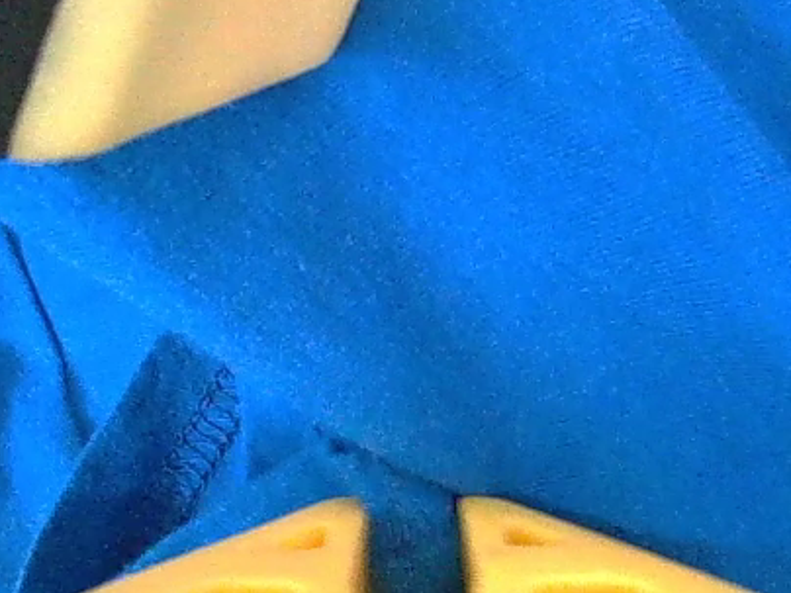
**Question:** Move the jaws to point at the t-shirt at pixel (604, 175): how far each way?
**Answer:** Right: 22mm / up: 41mm

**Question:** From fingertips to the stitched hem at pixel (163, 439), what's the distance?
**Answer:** About 45mm

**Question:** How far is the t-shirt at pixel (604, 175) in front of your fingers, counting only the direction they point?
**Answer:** About 16mm

